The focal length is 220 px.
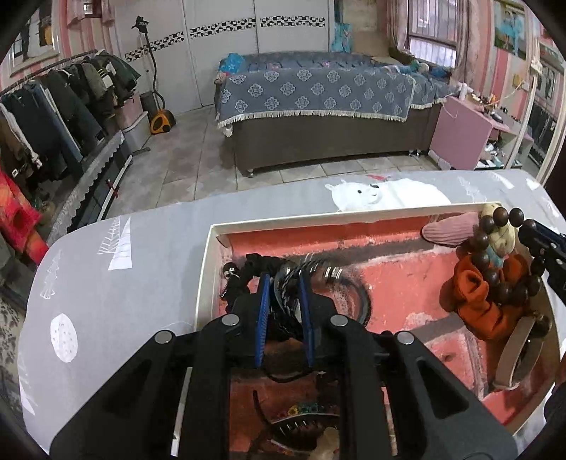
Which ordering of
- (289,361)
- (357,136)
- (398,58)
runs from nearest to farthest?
(289,361) < (357,136) < (398,58)

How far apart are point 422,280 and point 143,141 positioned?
2.89 meters

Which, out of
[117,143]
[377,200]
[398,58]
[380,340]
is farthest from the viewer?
[398,58]

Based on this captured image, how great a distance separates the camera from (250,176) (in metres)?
1.53

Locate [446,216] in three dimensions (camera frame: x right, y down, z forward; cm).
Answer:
(17.1, -0.9, 18.0)

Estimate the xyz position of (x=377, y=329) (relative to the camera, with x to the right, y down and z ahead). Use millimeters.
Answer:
(71, 77, 138)

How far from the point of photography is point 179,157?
1.83 meters

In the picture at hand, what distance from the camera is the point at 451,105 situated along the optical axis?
113.2cm

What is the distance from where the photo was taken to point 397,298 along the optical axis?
15.2 cm

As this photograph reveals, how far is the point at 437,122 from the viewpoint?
1.37 metres

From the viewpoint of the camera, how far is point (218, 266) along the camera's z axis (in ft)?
0.55

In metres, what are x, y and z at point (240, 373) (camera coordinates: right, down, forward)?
(-0.029, 0.102, 0.124)

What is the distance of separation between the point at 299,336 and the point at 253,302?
40mm

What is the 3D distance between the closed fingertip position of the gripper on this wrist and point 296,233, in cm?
6.1

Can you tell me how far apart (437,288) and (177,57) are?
340.9 cm

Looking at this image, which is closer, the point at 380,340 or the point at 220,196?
the point at 380,340

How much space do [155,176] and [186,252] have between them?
72.25 inches

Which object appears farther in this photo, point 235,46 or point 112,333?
point 235,46

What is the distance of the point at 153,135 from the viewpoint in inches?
91.14

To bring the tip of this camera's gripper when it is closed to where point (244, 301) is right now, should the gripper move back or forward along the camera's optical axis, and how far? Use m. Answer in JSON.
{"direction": "back", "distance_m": 0.038}

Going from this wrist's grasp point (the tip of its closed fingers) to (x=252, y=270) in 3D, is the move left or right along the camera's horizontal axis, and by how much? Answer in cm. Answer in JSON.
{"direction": "left", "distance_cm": 2.3}

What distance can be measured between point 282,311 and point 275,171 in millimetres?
1499

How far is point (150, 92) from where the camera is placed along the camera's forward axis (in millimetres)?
2057

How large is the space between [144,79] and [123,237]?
10.567ft

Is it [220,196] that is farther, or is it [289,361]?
[220,196]

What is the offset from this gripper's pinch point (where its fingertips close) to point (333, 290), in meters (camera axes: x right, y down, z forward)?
(0.038, 0.013, 0.023)

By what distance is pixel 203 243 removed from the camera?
0.648 feet
